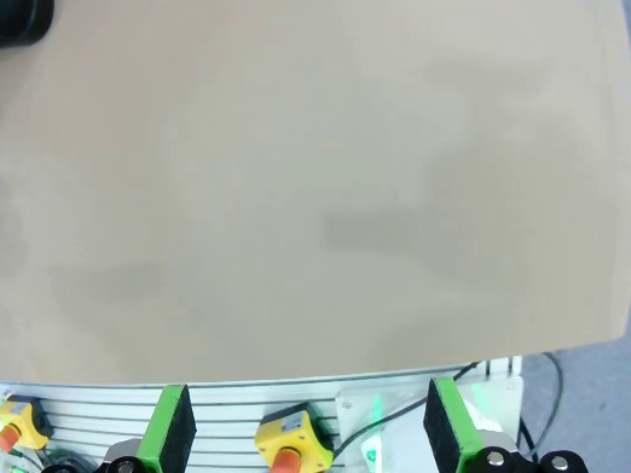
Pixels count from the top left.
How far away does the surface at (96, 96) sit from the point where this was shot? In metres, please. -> 0.323 meters
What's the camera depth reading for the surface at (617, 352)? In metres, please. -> 1.263 meters
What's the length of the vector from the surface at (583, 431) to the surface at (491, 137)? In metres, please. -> 1.625 meters
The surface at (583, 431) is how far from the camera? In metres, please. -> 1.365 meters
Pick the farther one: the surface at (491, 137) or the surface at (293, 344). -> the surface at (293, 344)
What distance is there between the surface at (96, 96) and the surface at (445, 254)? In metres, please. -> 0.312 meters
